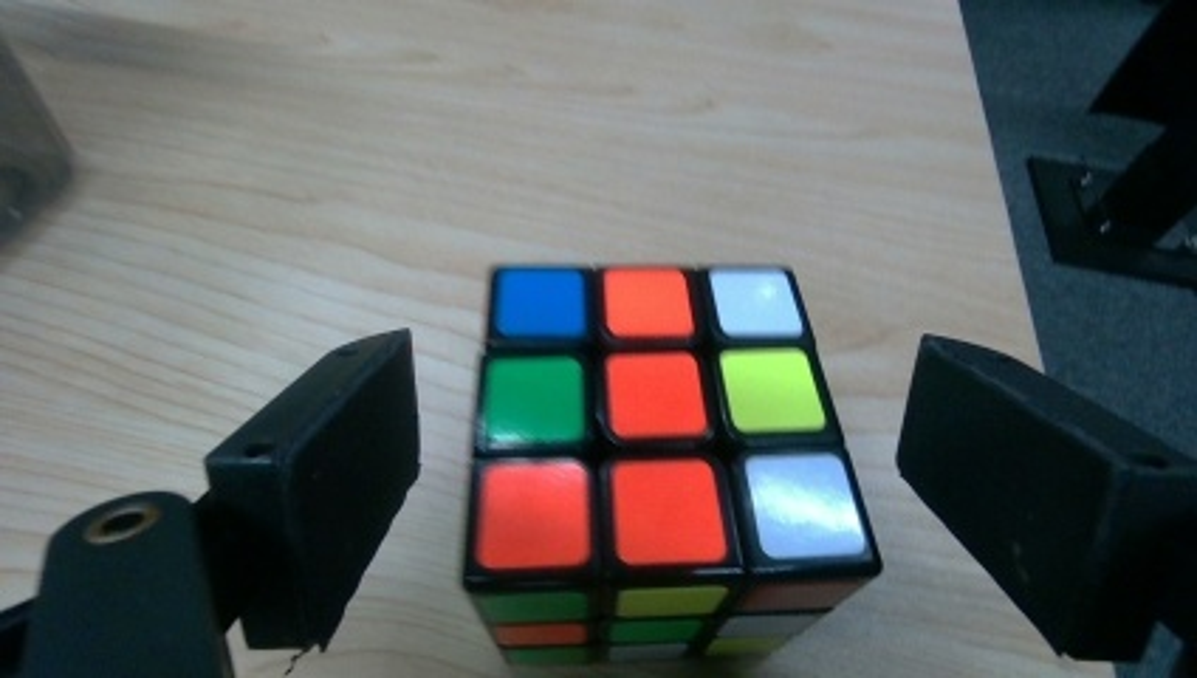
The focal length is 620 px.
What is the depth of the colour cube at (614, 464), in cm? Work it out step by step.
Real size ~ 5.4 cm
Endpoints: (475, 464), (851, 464)
Size in pixels = 851 - 475 = 376 px
Depth = focal length * real size / size in pixels = 620 * 5.4 / 376 = 8.9 cm
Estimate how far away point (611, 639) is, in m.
0.10
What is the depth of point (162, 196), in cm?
20.1
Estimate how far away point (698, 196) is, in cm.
20.9
